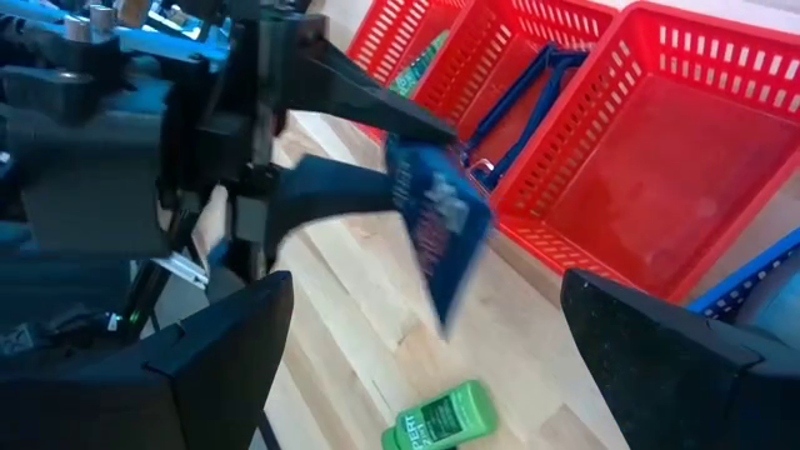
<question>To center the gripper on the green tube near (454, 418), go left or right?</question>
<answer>Right</answer>
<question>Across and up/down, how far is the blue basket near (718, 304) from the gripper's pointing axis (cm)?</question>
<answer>Right 14cm, then down 5cm</answer>
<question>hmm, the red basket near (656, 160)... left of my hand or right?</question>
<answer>Right</answer>
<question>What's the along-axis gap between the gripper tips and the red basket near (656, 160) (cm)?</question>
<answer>16cm</answer>
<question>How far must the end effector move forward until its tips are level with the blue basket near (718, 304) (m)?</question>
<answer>0.07m</answer>
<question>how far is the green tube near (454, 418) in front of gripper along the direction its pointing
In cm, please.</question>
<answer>13cm</answer>
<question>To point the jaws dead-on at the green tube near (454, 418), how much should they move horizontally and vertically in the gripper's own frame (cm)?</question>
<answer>Right 3cm, then down 18cm</answer>
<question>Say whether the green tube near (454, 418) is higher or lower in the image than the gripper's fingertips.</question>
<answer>Lower</answer>
